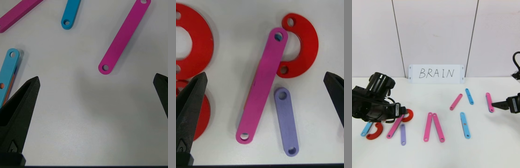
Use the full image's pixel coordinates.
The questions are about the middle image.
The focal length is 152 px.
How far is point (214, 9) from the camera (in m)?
0.15
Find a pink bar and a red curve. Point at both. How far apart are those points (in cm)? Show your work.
Pink bar: at (263, 84), depth ≈ 16.2 cm
Red curve: at (306, 46), depth ≈ 16.4 cm
Offset in the image plane ≈ 6.2 cm
Depth offset = 16.4 − 16.2 = 0.2 cm
Distance = √(offset in the image plane² + depth offset²) = √(6.2² + 0.2²) = 6.2 cm
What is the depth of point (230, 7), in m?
0.15
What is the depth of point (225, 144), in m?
0.18
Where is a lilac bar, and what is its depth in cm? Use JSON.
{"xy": [286, 122], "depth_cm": 17.6}
